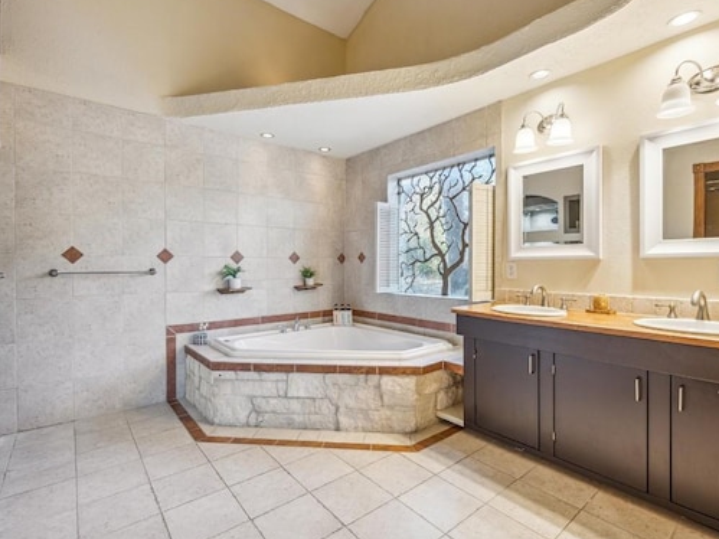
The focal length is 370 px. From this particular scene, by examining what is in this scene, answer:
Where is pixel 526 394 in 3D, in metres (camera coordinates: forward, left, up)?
(2.26, -1.01, -0.75)

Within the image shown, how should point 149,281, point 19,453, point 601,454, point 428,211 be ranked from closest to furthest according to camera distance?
point 601,454
point 19,453
point 149,281
point 428,211

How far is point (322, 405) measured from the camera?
8.78 feet

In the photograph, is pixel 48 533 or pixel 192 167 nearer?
pixel 48 533

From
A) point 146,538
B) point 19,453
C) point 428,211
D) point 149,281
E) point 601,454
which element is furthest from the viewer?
point 428,211

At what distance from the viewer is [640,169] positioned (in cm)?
214

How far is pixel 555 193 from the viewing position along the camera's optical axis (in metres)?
2.54

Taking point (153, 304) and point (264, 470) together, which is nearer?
point (264, 470)

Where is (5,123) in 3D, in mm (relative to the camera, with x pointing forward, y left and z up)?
(2513, 2449, 1014)

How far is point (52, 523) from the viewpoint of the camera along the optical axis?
173 cm

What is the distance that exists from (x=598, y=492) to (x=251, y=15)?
4517 mm

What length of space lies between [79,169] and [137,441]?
6.71 ft

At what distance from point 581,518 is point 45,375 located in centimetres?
349

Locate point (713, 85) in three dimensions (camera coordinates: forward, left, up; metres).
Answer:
(1.86, -1.80, 0.93)

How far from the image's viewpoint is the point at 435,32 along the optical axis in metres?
3.11

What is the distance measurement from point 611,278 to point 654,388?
761mm

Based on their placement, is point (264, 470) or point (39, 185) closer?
point (264, 470)

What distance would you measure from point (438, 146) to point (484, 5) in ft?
3.50

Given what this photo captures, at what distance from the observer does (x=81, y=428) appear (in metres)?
2.69

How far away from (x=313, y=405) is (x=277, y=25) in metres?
3.59

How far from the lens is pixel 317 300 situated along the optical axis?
13.5 feet

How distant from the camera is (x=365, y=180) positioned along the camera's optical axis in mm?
4076

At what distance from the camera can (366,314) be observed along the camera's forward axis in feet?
13.4
